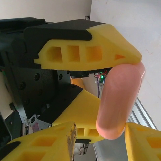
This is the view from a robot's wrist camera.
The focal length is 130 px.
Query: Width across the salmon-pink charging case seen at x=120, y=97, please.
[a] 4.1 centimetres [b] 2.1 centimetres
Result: b
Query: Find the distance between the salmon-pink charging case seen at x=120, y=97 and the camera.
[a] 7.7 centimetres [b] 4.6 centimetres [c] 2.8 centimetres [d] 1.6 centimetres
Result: a
